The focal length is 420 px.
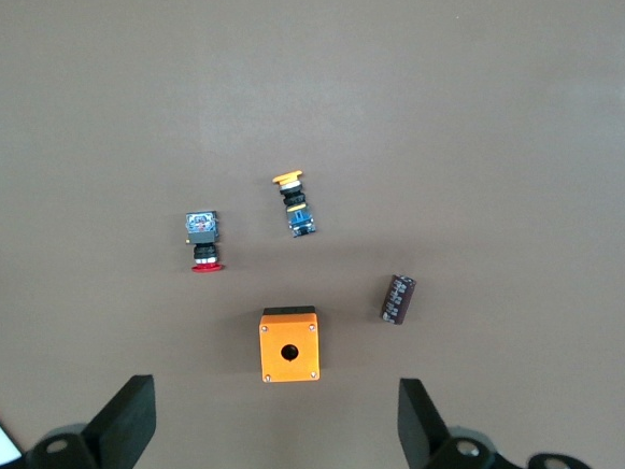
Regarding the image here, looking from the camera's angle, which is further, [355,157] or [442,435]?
[355,157]

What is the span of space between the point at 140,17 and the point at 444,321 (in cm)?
55.7

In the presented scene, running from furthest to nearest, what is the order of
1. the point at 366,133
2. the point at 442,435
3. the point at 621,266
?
the point at 621,266 → the point at 366,133 → the point at 442,435

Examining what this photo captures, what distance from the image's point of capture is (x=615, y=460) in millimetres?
623

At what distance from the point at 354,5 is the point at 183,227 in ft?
1.157

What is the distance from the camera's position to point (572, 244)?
568 millimetres

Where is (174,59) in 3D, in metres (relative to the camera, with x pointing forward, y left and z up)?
(0.514, 0.171, 0.217)

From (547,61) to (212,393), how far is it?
2.061ft

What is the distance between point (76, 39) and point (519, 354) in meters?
0.720

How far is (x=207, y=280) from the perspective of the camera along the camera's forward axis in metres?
0.560

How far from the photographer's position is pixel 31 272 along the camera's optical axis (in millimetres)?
550

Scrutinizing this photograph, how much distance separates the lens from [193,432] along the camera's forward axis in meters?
0.595

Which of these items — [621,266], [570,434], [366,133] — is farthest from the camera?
[570,434]

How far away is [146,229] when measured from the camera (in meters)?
0.546

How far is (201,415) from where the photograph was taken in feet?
1.940

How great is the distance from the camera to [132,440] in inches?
5.15

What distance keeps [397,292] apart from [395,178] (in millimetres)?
149

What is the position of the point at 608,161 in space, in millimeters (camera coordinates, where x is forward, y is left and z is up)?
(551, -392, 96)

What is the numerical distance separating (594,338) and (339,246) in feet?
1.279

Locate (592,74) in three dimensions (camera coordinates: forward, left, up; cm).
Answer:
(53.2, -35.8, 20.4)

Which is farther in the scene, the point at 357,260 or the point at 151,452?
the point at 151,452

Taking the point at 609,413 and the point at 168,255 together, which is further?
the point at 609,413

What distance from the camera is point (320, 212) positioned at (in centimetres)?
55.0
